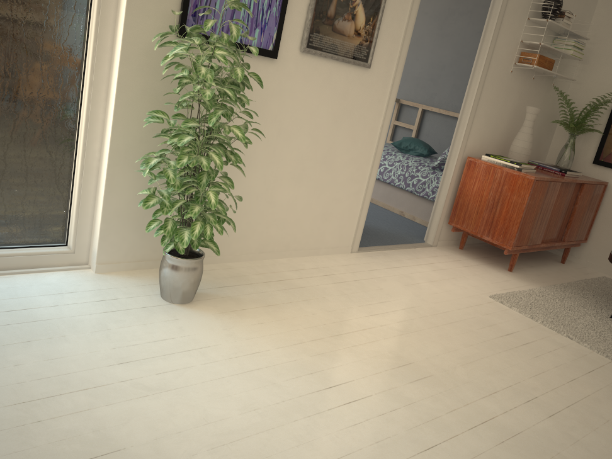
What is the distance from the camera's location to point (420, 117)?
5927 millimetres

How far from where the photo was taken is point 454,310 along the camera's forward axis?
310 cm

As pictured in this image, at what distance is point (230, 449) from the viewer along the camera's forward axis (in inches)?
64.8

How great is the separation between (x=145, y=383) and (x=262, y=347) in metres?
0.53

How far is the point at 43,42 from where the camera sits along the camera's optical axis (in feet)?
7.31

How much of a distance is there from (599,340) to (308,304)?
166cm

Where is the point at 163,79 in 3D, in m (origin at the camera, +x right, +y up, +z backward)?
(-0.63, 0.66, -2.47)

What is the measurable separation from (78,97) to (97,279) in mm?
800

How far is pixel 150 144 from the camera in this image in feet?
8.33

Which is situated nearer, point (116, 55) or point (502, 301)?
point (116, 55)

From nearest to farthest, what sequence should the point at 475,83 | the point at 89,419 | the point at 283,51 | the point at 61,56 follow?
the point at 89,419 → the point at 61,56 → the point at 283,51 → the point at 475,83

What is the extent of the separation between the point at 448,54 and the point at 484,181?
2242mm

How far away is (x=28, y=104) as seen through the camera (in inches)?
89.6

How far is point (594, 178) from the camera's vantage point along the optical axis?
462cm

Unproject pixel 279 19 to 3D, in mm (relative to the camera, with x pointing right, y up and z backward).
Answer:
(-127, 1025, -2714)

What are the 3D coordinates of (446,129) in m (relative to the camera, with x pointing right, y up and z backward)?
(1.45, 1.03, -5.75)

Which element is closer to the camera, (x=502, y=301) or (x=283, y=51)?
(x=283, y=51)

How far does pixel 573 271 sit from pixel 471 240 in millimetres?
827

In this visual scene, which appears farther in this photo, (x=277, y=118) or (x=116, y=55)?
(x=277, y=118)

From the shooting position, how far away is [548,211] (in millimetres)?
4039

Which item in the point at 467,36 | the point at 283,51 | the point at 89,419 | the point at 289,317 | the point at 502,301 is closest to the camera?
the point at 89,419

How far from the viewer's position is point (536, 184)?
3774 mm

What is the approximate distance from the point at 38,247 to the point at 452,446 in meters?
1.91
